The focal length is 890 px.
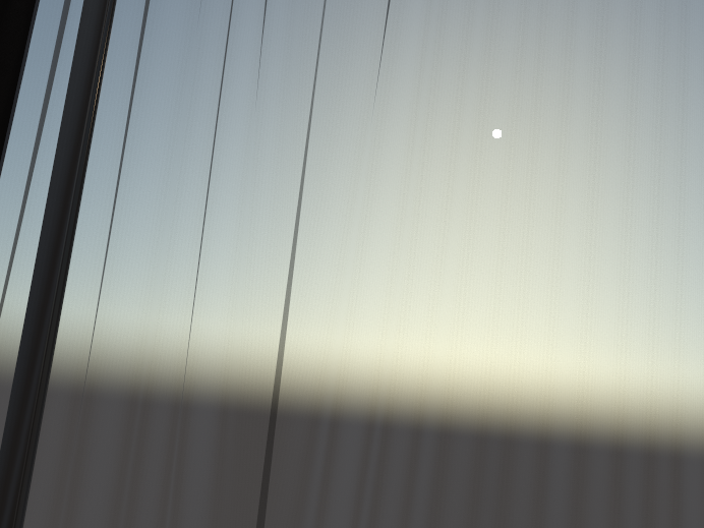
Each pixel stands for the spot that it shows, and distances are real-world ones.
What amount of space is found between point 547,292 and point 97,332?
1.03 m

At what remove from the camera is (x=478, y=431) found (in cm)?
188

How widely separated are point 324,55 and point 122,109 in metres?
0.55

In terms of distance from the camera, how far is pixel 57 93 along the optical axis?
7.45 ft

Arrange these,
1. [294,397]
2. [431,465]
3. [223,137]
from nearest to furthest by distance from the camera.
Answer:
[431,465] → [294,397] → [223,137]

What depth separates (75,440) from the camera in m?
2.07

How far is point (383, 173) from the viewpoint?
6.52 ft

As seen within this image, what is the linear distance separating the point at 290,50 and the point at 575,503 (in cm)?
123

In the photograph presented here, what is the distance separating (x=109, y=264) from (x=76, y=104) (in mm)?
469

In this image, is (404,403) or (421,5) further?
(421,5)

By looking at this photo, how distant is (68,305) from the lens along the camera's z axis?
7.14 ft

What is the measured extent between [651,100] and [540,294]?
1.59 ft

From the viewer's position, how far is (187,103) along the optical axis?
2.19m

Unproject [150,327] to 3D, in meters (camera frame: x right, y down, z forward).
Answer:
(-0.48, 0.15, 2.14)

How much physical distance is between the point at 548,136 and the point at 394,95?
14.1 inches

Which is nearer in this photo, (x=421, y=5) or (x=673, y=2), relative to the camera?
(x=673, y=2)

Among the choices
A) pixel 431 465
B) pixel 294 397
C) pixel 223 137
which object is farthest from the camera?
pixel 223 137

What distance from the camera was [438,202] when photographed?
2.01m

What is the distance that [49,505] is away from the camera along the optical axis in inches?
83.4

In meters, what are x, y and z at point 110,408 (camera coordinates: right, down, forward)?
(-0.56, 0.33, 2.09)

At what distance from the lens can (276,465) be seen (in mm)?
1957

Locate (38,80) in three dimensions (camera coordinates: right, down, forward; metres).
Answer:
(-0.82, -0.48, 2.37)

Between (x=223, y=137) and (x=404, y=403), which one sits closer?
(x=404, y=403)
